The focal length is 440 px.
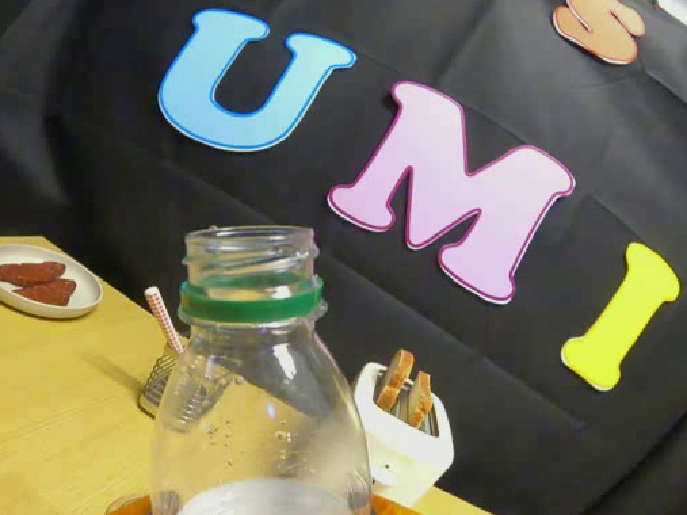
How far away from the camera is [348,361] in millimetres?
713

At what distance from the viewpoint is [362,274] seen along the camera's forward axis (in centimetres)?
71.3

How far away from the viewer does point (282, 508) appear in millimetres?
85

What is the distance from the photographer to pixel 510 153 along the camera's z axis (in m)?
0.711

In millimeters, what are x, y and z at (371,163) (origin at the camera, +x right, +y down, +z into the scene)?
(50, -177, 716)

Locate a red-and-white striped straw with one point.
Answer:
(163, 321)

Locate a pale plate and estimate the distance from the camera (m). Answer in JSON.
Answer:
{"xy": [42, 283], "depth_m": 0.580}

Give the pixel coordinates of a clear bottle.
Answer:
(262, 450)

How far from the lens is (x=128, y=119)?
0.744 m

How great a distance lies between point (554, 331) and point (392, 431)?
46.2cm

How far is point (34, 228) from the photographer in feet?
2.598

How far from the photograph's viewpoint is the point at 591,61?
28.06 inches

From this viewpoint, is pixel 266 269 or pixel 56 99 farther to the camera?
pixel 56 99

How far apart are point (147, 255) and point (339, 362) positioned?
0.402m

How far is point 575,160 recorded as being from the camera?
0.709 meters

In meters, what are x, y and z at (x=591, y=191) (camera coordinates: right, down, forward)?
(0.450, -0.149, 0.707)

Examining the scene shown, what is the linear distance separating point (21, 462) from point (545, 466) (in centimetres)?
85.0

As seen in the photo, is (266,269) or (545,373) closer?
(266,269)

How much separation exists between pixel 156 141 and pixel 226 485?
2.578 feet
